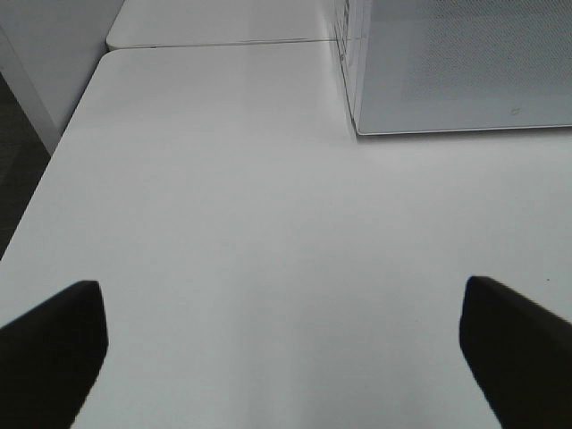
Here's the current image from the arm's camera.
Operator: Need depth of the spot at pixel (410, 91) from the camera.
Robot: 451mm
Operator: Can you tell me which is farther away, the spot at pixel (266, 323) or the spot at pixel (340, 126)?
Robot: the spot at pixel (340, 126)
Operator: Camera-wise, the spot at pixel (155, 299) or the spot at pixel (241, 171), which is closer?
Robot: the spot at pixel (155, 299)
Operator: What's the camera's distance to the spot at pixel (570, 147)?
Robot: 467mm
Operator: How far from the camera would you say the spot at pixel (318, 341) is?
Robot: 354mm
